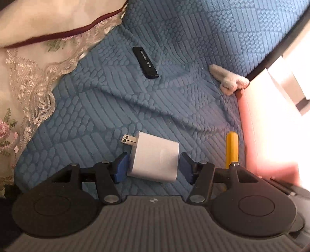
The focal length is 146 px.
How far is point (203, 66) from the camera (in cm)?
34.0
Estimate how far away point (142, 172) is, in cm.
14.1
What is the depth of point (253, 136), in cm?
26.4
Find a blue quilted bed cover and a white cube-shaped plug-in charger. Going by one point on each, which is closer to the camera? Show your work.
Blue quilted bed cover: pixel (120, 108), depth ≈ 20.2 cm
White cube-shaped plug-in charger: pixel (155, 160), depth ≈ 15.0 cm
Compare the depths: 15.0 < 20.2
Answer: white cube-shaped plug-in charger
